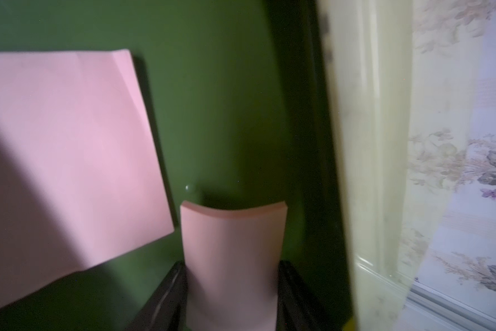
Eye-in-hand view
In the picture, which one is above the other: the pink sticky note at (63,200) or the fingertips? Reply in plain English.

The pink sticky note at (63,200) appears above the fingertips in the picture.

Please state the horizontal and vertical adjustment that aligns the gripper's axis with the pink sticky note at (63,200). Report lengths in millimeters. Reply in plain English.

In the plane at right angles to the fingers, the tool must move to align with the pink sticky note at (63,200) by 64 mm left and 43 mm up.

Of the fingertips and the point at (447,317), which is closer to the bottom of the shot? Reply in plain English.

The point at (447,317) is closer to the bottom edge than the fingertips.

